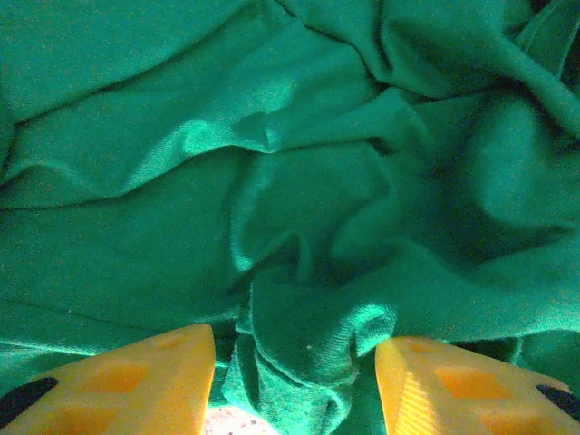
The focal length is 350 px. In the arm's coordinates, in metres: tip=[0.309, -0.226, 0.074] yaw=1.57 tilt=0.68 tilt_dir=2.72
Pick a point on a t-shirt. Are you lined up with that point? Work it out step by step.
T-shirt: at (308, 353)
Where the gripper would land if lowered straight down: (294, 346)
Gap right in the picture: about 0.002 m
Gap up in the picture: about -0.001 m
Picture right, in the arm's axes = (cos(yaw), sin(yaw)) = (cos(1.57), sin(1.57)) = (0.001, 1.000)
Picture up, in the arm's axes = (-sin(yaw), cos(yaw)) = (-1.000, 0.001)
Move = gap right * picture right + gap up * picture up = 0.002 * (0.001, 1.000) + (-0.001) * (-1.000, 0.001) = (0.001, 0.002) m
New position = tip + move = (0.309, -0.226) + (0.001, 0.002) = (0.310, -0.224) m
Distance to move = sqrt(0.001^2 + 0.002^2) = 0.002 m
Lined up (within 0.02 m)? 0.002 < 0.02, so yes
